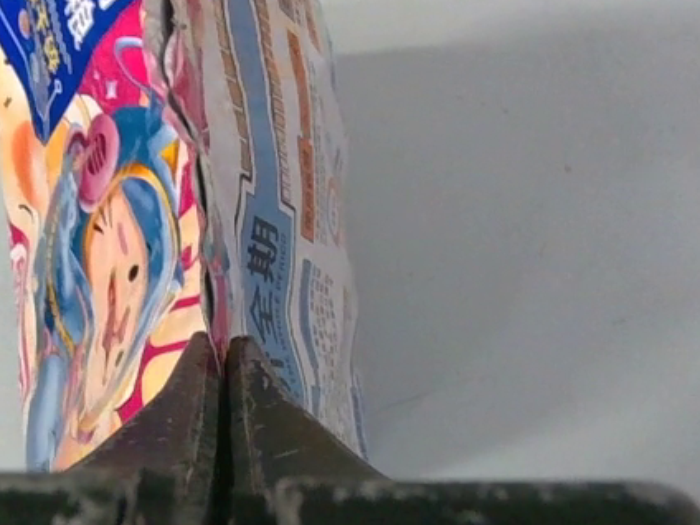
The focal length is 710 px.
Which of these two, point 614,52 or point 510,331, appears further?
point 614,52

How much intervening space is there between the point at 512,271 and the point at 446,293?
0.157 feet

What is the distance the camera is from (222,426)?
10.1 centimetres

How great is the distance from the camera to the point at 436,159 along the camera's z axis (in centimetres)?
48.6

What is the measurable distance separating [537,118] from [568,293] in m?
0.121

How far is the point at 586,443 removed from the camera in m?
0.472

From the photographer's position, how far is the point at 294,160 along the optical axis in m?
0.207

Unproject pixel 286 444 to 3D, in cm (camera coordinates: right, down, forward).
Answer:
(-0.8, 2.3, 8.8)

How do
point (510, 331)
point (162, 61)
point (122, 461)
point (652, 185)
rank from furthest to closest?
point (652, 185) > point (510, 331) > point (162, 61) > point (122, 461)

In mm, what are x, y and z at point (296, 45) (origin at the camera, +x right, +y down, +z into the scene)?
(-17, -67, 220)

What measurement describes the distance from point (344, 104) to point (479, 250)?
0.129m

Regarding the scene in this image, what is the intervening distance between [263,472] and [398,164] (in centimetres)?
41.2

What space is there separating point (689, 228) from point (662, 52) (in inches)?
5.15

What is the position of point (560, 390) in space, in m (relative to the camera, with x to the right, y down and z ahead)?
(0.129, 0.081, 0.475)

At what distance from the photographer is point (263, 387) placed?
110 mm

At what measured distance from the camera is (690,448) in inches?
19.28

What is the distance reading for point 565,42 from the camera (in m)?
0.532

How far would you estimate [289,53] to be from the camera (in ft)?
0.704

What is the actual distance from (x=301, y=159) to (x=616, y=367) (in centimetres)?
34.5

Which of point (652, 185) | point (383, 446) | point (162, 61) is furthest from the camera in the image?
point (652, 185)

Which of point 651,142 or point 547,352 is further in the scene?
point 651,142

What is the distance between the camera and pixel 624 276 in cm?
50.4

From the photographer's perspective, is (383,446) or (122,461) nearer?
(122,461)
